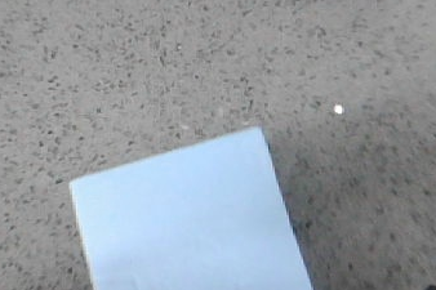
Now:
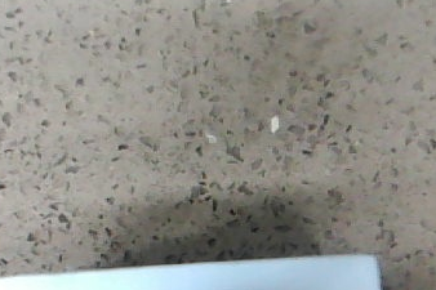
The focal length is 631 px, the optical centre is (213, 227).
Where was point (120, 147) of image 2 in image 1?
[129, 143]
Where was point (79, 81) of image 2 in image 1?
[98, 109]
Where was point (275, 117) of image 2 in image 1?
[220, 107]
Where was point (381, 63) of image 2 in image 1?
[278, 64]
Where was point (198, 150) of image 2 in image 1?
[177, 134]
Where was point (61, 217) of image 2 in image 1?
hidden
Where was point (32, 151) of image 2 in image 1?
[76, 155]
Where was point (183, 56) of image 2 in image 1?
[158, 82]
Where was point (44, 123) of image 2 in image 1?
[80, 137]
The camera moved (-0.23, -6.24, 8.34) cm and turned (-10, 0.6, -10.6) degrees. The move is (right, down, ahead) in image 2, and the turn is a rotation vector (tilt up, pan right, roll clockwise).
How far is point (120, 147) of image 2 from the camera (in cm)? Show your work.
In image 1: (129, 143)
Lens distortion: small
With the camera's turn undone = (129, 143) rotated by (10, -0.6, 10.6) degrees = (147, 12)
Disparity in y = 12 - 147 = -135 px
Pixels from centre = 12 - 227 = -215 px
Depth = (focal length · move down - pixels from centre · move ahead) / disparity = (631 · (-6.24) - (-215) · 8.34) / (-135) = (-3937.44 - (-1793.1)) / (-135) = -2144.34 / (-135) = 15.9 cm
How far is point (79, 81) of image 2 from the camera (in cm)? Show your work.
In image 1: (98, 109)
Lens distortion: small
With the camera's turn undone = (98, 109) rotated by (10, -0.6, 10.6) degrees = (120, -31)
Disparity in y = -31 - 81 = -112 px
Pixels from centre = -31 - 227 = -258 px
Depth = (focal length · move down - pixels from centre · move ahead) / disparity = (631 · (-6.24) - (-258) · 8.34) / (-112) = (-3937.44 - (-2151.72)) / (-112) = -1785.72 / (-112) = 15.9 cm
